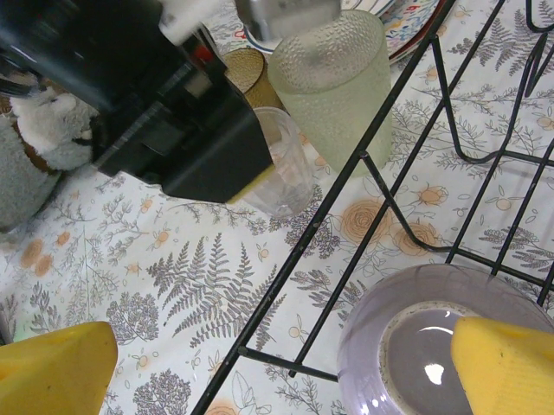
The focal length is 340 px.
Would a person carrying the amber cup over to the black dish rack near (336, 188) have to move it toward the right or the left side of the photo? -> right
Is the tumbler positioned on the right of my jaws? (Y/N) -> Y.
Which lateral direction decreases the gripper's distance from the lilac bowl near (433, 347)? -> right
